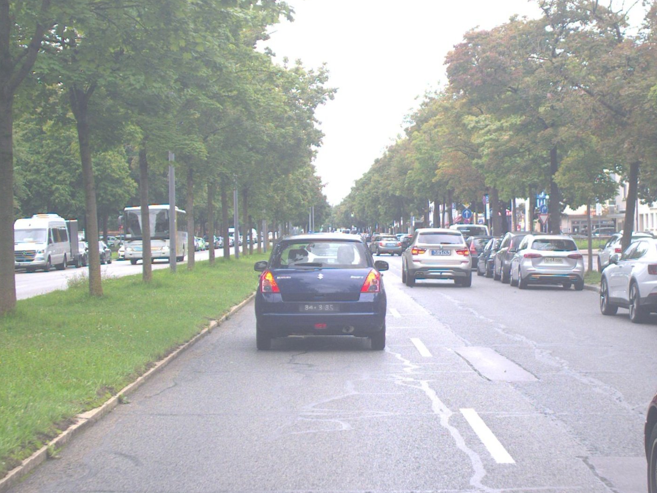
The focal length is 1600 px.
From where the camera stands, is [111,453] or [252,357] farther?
[252,357]

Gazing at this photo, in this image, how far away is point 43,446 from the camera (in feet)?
34.3

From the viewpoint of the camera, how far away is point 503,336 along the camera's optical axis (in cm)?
2352

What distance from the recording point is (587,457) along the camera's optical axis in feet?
36.2

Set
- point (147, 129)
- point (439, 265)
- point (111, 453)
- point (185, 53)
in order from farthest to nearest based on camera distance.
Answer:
point (439, 265)
point (147, 129)
point (185, 53)
point (111, 453)

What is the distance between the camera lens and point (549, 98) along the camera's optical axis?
56152 millimetres

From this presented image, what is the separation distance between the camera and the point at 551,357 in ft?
64.4

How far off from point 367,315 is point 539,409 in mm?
5728

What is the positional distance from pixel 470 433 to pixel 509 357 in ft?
25.0

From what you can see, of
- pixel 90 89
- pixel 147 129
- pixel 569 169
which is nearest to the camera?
pixel 90 89

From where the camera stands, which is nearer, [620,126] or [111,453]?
[111,453]

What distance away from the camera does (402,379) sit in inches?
646

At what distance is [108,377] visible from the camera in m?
14.2

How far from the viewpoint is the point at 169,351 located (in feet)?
59.6

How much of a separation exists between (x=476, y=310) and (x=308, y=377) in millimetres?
14229

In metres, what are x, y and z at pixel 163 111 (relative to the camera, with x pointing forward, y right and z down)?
(30.24, -3.11, -2.51)

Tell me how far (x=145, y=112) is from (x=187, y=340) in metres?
11.9

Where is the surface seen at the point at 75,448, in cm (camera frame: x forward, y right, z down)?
(1111, -175, 139)

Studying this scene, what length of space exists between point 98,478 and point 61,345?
809cm

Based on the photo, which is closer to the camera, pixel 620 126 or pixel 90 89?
pixel 90 89

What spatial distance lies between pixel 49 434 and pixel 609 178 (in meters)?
42.6

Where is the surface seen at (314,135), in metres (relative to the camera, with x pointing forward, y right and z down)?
(63.28, -0.54, -4.36)

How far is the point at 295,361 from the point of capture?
18947mm
